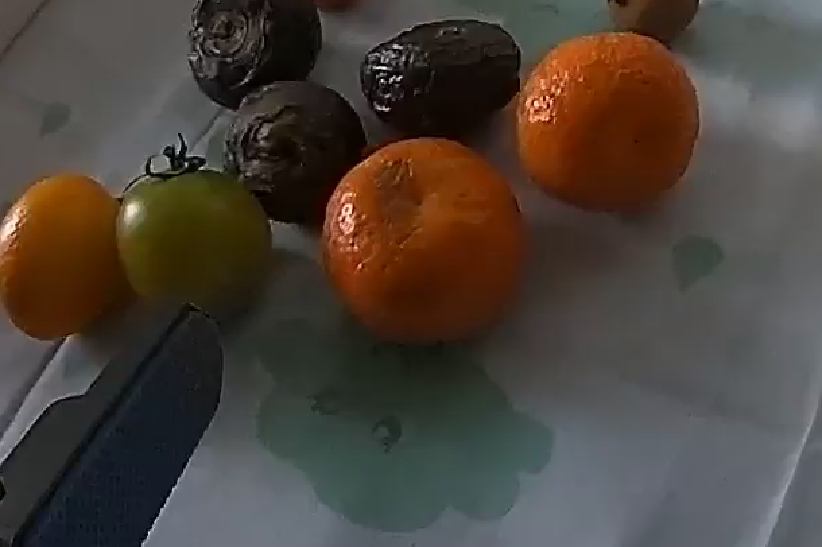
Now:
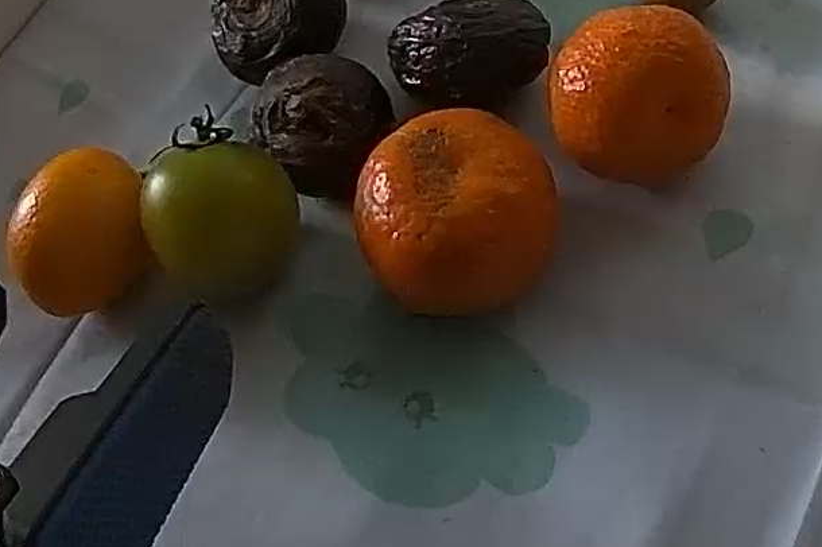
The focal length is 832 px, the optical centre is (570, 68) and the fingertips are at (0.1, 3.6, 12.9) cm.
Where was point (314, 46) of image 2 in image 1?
[287, 73]
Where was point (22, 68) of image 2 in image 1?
[6, 90]
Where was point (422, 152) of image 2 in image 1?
[386, 184]
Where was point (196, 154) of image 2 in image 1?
[168, 183]
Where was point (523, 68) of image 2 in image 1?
[493, 95]
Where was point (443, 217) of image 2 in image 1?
[405, 250]
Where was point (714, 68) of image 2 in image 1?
[682, 96]
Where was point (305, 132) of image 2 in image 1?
[276, 159]
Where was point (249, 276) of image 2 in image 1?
[222, 304]
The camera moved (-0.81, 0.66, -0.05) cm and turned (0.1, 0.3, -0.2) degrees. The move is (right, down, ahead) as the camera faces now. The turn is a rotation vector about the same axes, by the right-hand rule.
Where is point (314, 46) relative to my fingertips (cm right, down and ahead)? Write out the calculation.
In image 1: (287, 73)
Lens distortion: too large to triangulate
Estimated depth: about 20.5 cm
Right of the camera: about -6.5 cm
Down from the camera: about -0.6 cm
Offset = (right, down, depth) - fingertips = (-6.5, -0.6, 20.5) - (0.1, 3.6, 12.9) = (-6.6, -4.2, 7.6) cm
Between the fingers? no
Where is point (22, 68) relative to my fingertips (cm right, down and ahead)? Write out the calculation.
In image 1: (6, 90)
Lens distortion: too large to triangulate
Estimated depth: about 22.5 cm
Right of the camera: about -17.6 cm
Down from the camera: about 0.0 cm
Offset = (right, down, depth) - fingertips = (-17.6, 0.0, 22.5) - (0.1, 3.6, 12.9) = (-17.7, -3.6, 9.6) cm
Between the fingers? no
